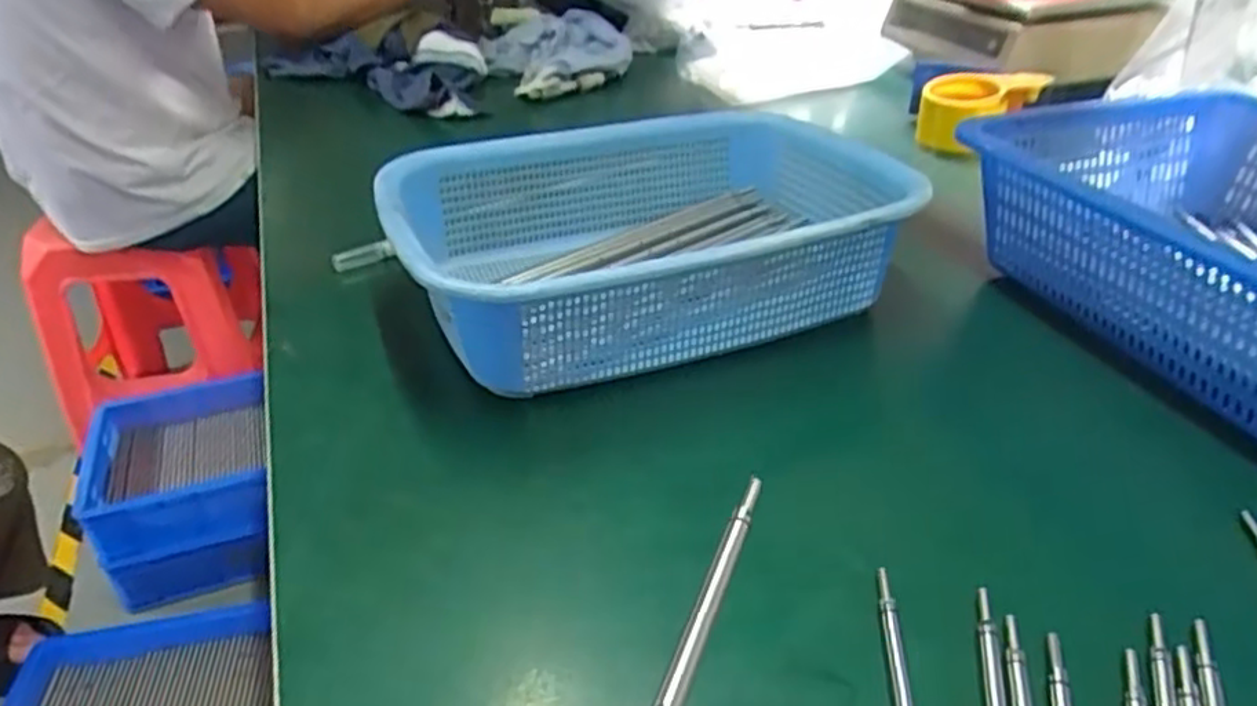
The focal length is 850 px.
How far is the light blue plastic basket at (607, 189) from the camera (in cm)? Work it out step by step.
Edge pixels: (409, 277), (931, 189)
Physical size ~ 36.9 cm
Size in the image = sqrt((931 - 409)**2 + (277 - 189)**2) = 529 px
Distance = focal length * physical size / size in the image = 850 * 36.9 / 529 = 59.3 cm
